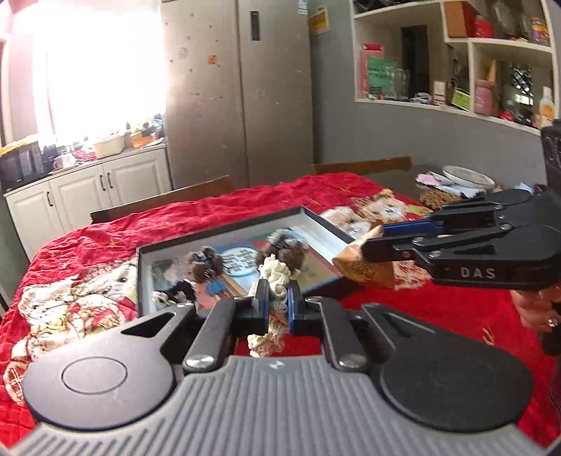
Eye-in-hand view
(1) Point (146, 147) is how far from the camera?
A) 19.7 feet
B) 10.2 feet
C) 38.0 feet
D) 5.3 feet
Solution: D) 5.3 feet
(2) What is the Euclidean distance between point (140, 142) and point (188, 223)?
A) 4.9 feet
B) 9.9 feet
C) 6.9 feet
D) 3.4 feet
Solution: A) 4.9 feet
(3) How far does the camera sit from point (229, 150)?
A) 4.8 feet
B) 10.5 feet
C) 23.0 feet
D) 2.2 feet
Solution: A) 4.8 feet
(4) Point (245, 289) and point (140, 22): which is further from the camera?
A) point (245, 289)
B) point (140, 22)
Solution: B) point (140, 22)
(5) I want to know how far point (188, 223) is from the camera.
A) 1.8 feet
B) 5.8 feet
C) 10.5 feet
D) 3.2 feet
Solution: A) 1.8 feet
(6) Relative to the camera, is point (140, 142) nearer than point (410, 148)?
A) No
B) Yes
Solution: A) No
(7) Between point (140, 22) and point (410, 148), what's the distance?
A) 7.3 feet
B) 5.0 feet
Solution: A) 7.3 feet
